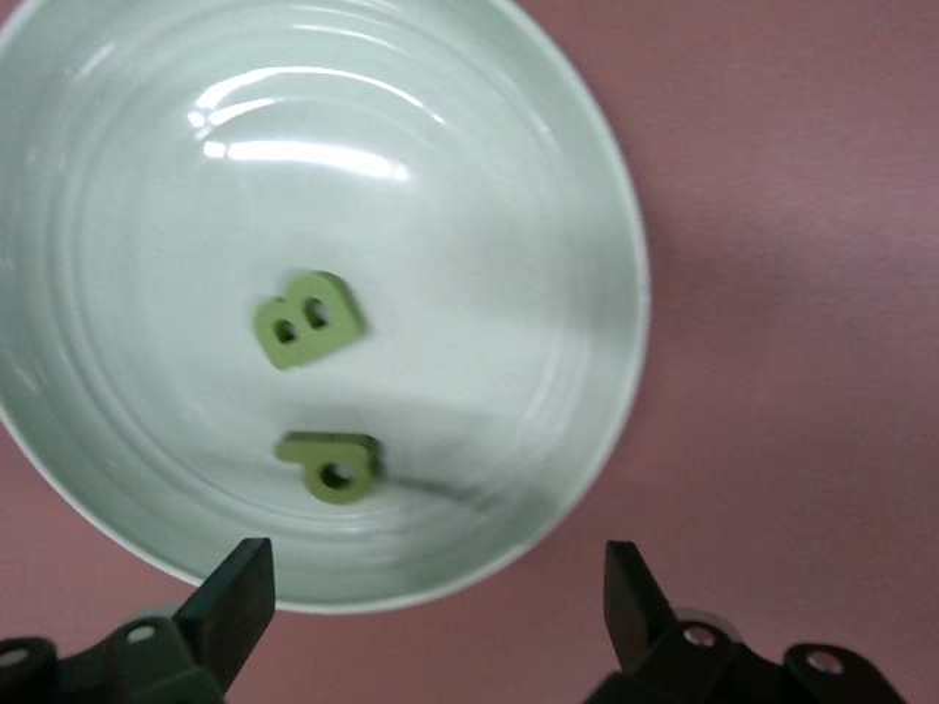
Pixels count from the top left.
Depth-wise, along the approach, the cream plate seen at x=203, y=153 lies in front of the fingers by 1.7 cm.
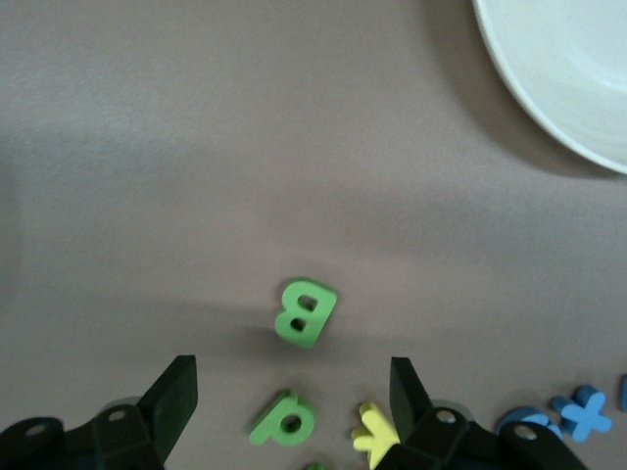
Depth-wise, along the approach, the cream plate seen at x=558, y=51 lies in front of the fingers by 1.8 cm.
